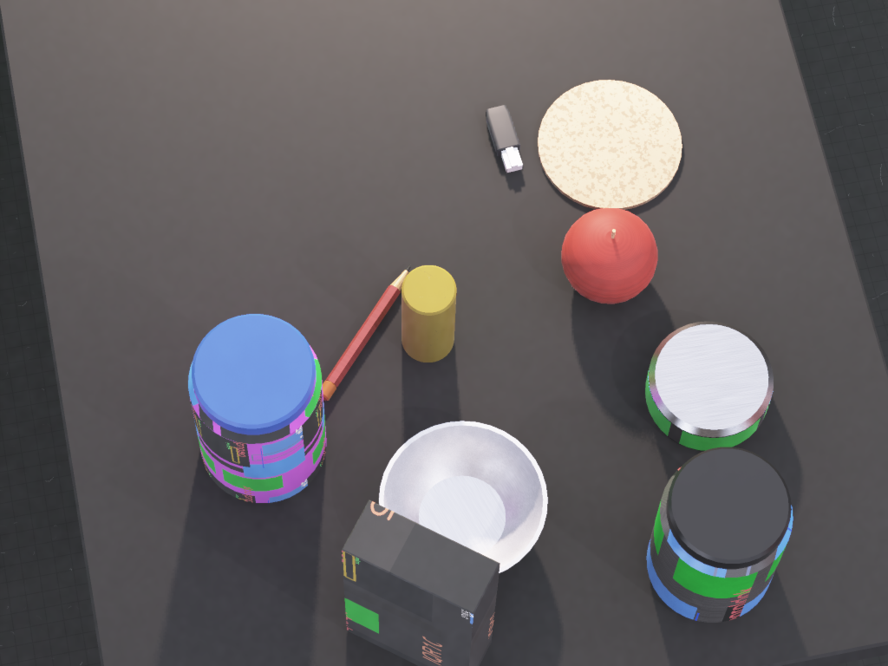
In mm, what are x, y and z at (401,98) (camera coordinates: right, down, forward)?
(-31, -169, 1884)

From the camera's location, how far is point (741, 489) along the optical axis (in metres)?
1.640

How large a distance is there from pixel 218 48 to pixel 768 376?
1.543ft

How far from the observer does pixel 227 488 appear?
1.748m

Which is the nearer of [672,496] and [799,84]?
[672,496]

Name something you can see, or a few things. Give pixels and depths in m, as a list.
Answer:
- coaster (610, 145): 1.867 m
- cylinder (428, 313): 1.726 m

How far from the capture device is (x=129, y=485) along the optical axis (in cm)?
176.5

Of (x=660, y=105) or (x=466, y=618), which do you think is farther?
(x=660, y=105)

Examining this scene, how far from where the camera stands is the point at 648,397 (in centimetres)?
177.8

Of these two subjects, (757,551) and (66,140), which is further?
(66,140)

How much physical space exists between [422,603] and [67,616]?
86.9 centimetres

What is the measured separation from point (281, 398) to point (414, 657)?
7.90 inches

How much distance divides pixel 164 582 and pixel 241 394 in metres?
0.171

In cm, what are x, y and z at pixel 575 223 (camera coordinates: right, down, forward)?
(9.1, -7.6, 179.8)

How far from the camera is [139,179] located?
1.855 metres

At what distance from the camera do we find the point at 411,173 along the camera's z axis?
6.103 ft

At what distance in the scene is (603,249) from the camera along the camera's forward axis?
5.817 feet

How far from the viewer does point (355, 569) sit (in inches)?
62.68
